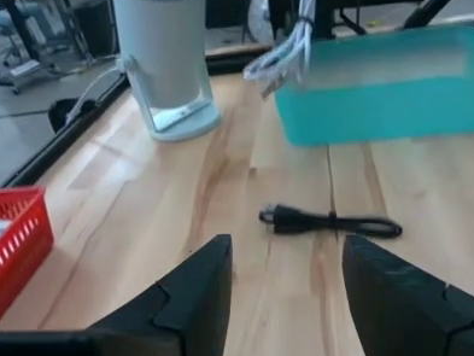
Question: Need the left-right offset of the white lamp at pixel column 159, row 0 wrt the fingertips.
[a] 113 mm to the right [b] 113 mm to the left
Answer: [b]

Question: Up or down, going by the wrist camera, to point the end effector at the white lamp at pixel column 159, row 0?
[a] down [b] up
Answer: [b]

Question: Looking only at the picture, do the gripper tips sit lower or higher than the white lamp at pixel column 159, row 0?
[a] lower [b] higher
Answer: [a]

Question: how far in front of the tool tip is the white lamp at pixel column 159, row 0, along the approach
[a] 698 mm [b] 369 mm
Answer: [b]

